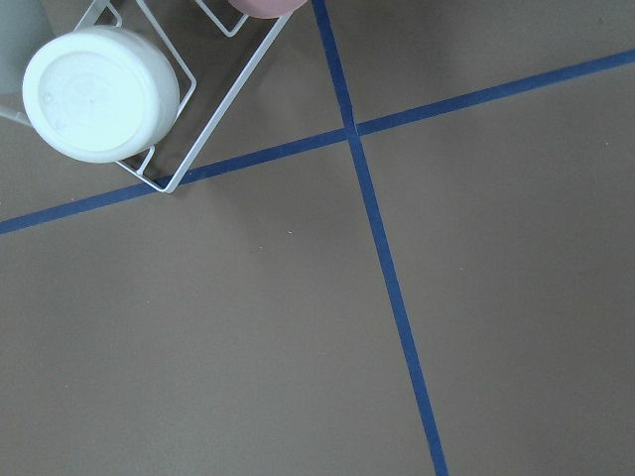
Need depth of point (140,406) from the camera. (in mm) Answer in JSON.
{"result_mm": 376}
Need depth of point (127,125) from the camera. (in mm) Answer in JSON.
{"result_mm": 217}
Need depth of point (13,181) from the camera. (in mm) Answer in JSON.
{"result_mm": 375}
